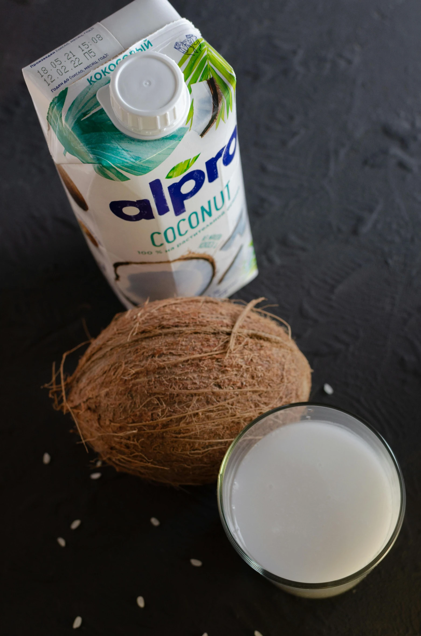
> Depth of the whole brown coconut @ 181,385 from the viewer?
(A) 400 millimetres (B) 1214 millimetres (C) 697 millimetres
A
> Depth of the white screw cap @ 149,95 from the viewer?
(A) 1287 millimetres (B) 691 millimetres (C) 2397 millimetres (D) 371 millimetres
D
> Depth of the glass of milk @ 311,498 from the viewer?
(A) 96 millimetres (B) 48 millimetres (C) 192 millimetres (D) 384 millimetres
D
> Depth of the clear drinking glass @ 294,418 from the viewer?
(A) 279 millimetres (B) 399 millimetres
B
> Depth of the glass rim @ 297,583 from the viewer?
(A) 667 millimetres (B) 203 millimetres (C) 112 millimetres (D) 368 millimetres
D
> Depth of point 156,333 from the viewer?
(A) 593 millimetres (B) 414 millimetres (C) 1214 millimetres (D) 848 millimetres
B
